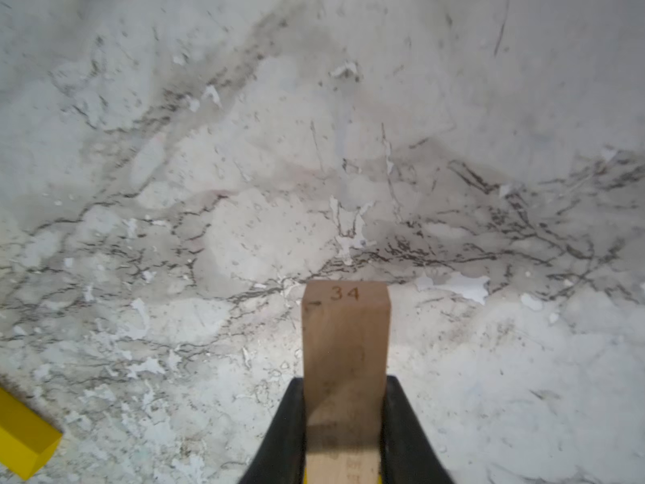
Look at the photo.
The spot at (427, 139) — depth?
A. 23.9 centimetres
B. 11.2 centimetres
B. 11.2 centimetres
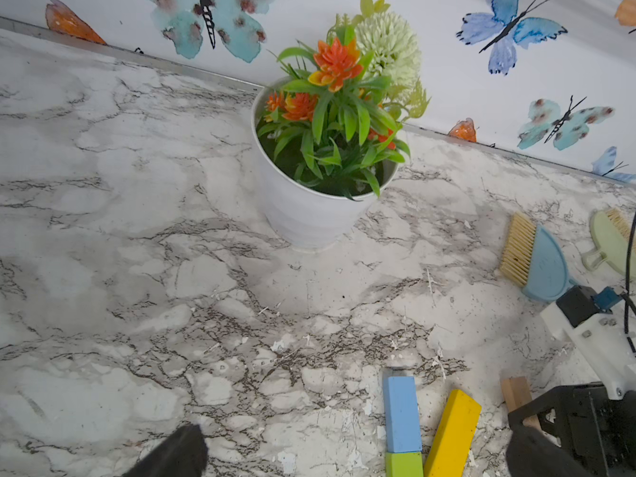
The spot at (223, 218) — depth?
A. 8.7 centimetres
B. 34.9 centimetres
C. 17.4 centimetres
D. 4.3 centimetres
B. 34.9 centimetres
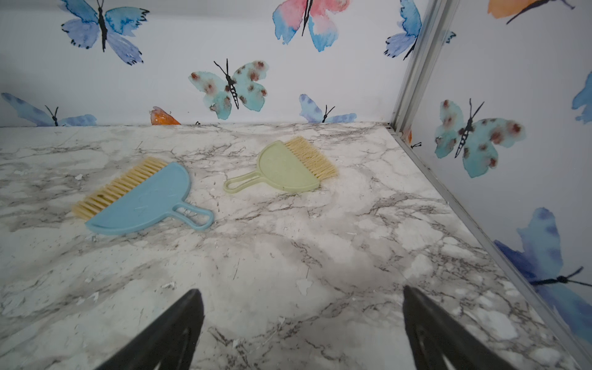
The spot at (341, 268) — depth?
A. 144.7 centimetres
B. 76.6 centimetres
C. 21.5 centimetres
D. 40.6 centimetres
C. 21.5 centimetres
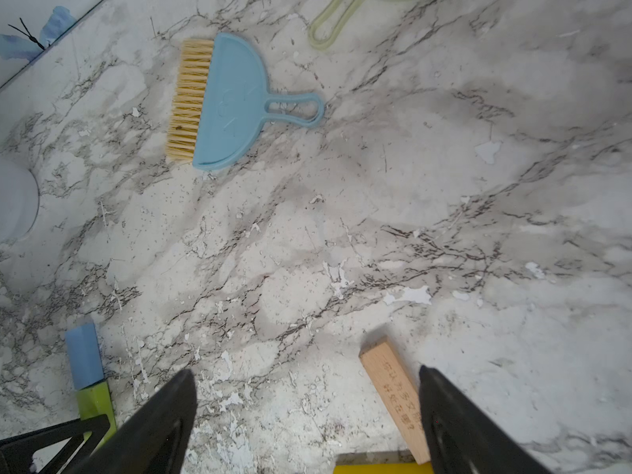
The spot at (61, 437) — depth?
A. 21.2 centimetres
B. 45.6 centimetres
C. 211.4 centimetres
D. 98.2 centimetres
A. 21.2 centimetres
